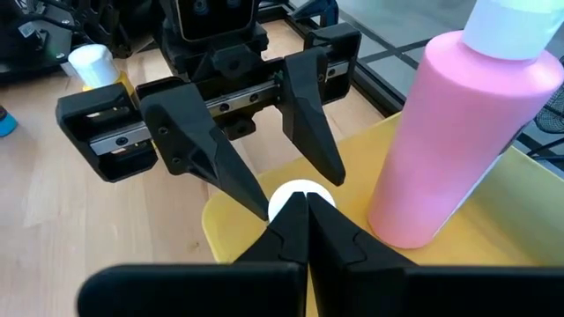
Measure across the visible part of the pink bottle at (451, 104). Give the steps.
Real span ≈ 4.9 cm
Endpoints: (416, 75), (505, 149)
Span in pixels = √((505 − 416)² + (149 − 75)²) = 116 px
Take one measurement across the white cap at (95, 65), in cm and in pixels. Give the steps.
Real span ≈ 2.7 cm
Endpoints: (80, 76), (111, 55)
Span in pixels = √((111 − 80)² + (76 − 55)²) = 37 px
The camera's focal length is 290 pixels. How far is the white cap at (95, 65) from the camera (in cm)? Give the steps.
Depth = focal length × real span ÷ span in pixels = 290 × 2.7 ÷ 37 = 21.2 cm
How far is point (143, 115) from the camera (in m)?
0.141
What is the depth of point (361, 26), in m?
2.244
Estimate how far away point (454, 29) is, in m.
2.166
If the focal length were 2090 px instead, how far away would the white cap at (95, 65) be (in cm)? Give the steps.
Depth = focal length × real span ÷ span in pixels = 2090 × 2.7 ÷ 37 = 152.5 cm
